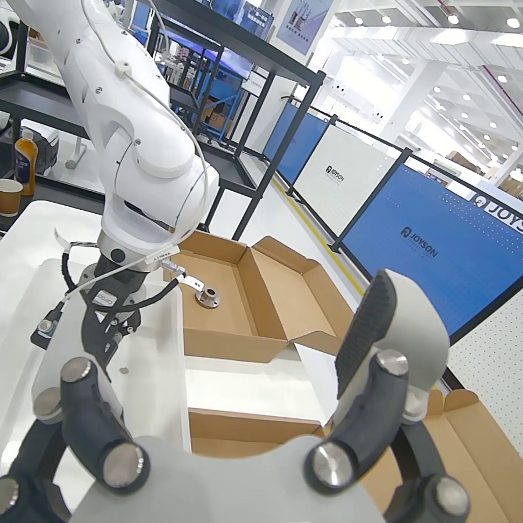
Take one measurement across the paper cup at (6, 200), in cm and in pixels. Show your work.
Actual size: about 10.0 cm
Opposite edges: (6, 179), (6, 216)
Size in pixels = 216 - 179 = 37 px
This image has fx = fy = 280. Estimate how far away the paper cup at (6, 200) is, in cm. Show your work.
Distance = focal length * actual size / size in pixels = 280 * 10.0 / 37 = 75.7 cm
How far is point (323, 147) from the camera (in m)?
2.860
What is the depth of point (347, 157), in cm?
259.7
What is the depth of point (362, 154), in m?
2.470
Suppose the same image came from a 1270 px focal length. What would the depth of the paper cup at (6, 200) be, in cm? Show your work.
Distance = focal length * actual size / size in pixels = 1270 * 10.0 / 37 = 343.2 cm
